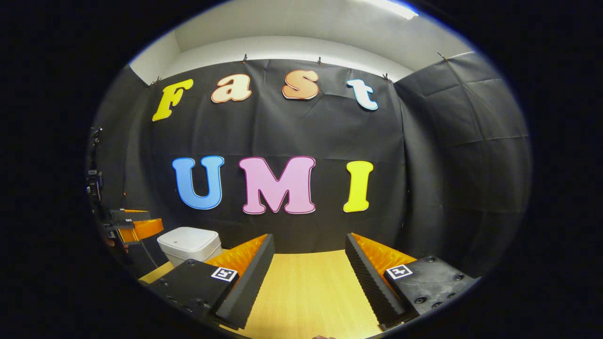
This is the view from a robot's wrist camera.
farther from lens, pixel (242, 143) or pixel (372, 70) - Pixel (372, 70)
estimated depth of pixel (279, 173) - 64.9 cm
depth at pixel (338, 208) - 69.4 cm
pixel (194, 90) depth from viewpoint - 54.3 cm
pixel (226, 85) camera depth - 59.8 cm
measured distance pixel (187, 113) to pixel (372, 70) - 127.7 cm
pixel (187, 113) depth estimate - 55.0 cm
